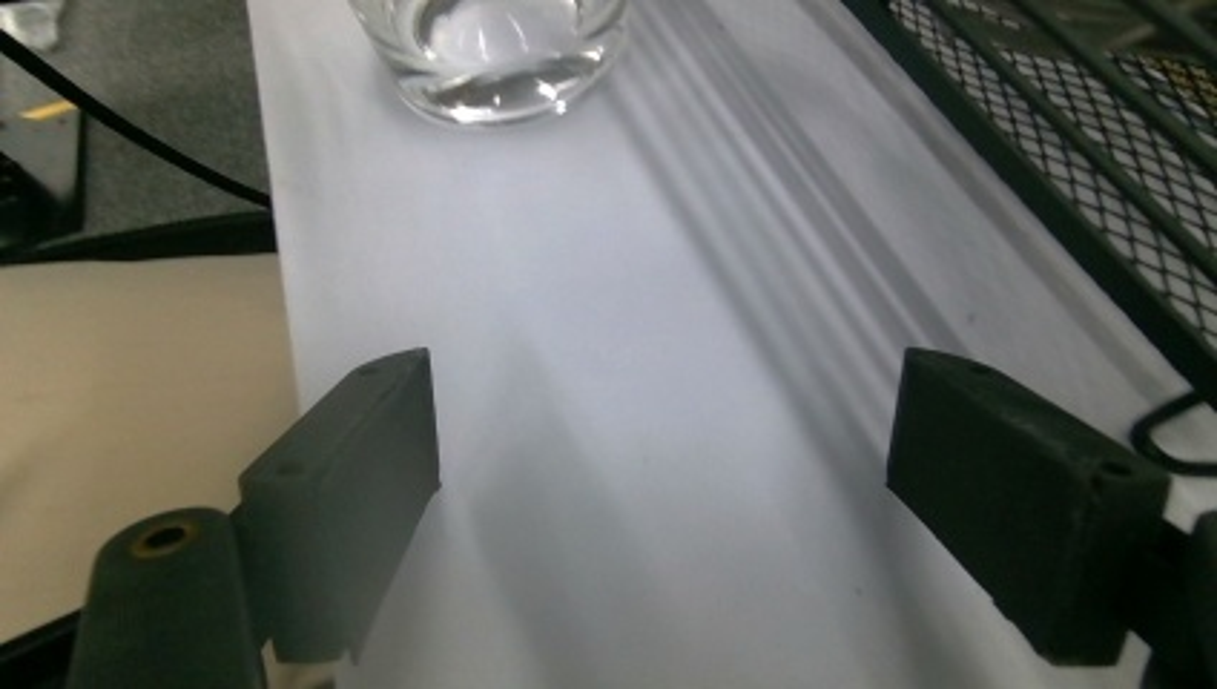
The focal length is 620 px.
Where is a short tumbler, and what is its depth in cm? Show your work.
Position in the image: (492, 61)
Endpoints: (386, 61), (612, 61)
Size in pixels = 612 - 386 = 226 px
Actual size ~ 6.0 cm
Depth = focal length * actual size / size in pixels = 620 * 6.0 / 226 = 16.5 cm
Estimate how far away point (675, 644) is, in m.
0.101
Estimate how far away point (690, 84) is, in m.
0.155
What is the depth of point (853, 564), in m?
0.104
